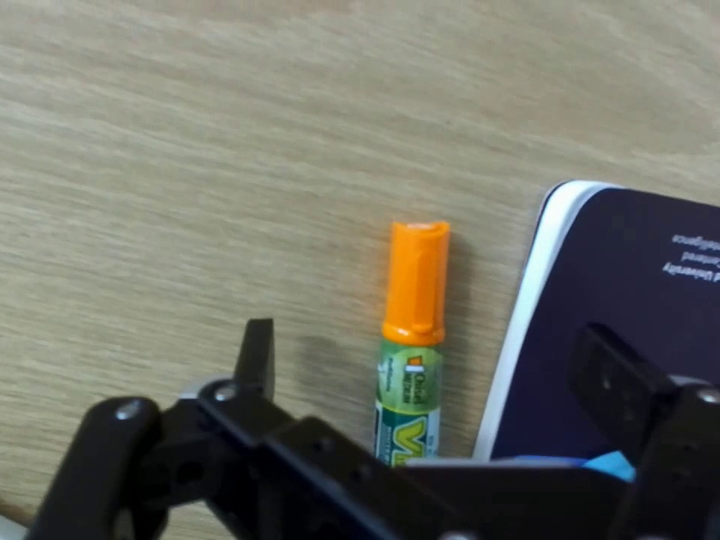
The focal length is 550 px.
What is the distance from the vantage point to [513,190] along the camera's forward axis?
18.1 cm

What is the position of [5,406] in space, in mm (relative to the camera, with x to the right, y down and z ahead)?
(-108, 42, 162)

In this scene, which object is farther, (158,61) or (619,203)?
(619,203)

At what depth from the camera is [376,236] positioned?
173 millimetres

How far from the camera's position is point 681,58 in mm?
184

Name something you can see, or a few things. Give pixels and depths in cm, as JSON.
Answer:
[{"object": "orange-capped marker", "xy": [415, 329], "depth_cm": 16.5}, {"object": "HAI book", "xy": [685, 307], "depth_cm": 19.5}]

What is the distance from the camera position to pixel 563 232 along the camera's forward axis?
175mm

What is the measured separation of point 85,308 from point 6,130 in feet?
0.18

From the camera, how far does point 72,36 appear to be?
13.9 cm

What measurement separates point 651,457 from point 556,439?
0.360 ft

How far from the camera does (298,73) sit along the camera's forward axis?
0.510 feet

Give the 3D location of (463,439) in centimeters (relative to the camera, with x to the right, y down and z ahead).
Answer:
(3.7, 6.1, 20.1)

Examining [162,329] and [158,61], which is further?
[162,329]

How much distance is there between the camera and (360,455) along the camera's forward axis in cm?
8.9

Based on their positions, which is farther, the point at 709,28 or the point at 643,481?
the point at 709,28

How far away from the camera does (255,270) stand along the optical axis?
0.17 m

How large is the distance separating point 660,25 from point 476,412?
139 millimetres
